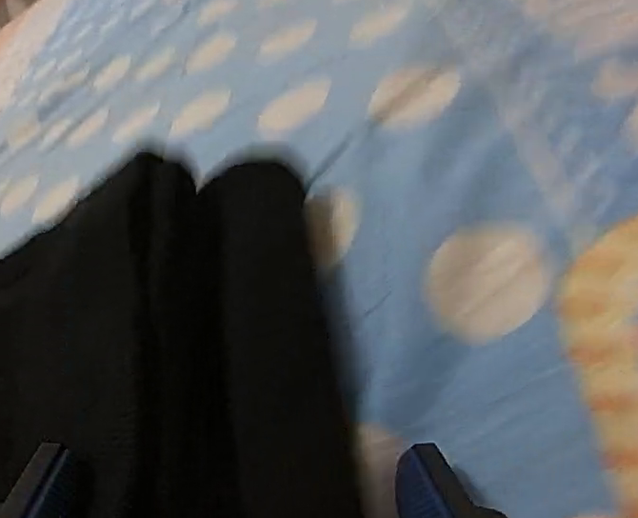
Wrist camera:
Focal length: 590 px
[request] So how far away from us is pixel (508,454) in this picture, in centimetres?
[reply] about 11.5 cm
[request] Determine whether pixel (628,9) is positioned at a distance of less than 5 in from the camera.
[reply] no
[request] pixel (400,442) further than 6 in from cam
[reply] no
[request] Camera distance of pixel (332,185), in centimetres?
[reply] about 18.0 cm
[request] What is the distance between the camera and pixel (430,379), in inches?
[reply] about 5.1 in
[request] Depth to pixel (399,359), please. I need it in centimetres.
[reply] about 13.6 cm
